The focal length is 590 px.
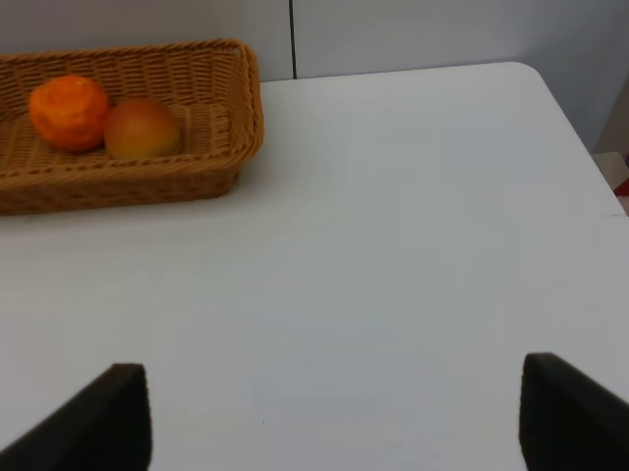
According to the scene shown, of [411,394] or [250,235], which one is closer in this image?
[411,394]

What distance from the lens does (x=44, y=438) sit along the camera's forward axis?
0.291 feet

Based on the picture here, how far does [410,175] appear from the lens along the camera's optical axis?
1.870 feet

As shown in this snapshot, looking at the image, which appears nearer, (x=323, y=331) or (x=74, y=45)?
(x=323, y=331)

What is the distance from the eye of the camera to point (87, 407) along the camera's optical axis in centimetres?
9.7

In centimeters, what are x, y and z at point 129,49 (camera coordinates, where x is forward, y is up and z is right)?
(60.6, 19.3, -18.8)

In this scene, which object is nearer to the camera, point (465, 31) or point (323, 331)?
point (323, 331)

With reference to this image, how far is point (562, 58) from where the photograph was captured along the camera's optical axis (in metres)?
0.704

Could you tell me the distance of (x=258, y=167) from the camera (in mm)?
583

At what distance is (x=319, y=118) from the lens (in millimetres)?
637

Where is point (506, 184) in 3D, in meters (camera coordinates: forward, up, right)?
(0.557, 0.051, 0.180)

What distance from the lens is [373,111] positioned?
643 mm

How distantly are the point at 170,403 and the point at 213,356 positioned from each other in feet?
0.147

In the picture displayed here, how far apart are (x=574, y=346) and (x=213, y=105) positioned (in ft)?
1.382

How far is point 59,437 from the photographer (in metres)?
0.089

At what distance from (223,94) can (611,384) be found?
44.9cm

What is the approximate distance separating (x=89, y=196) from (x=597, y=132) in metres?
0.644

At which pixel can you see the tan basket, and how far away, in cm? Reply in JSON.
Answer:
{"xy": [128, 177], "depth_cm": 48.4}
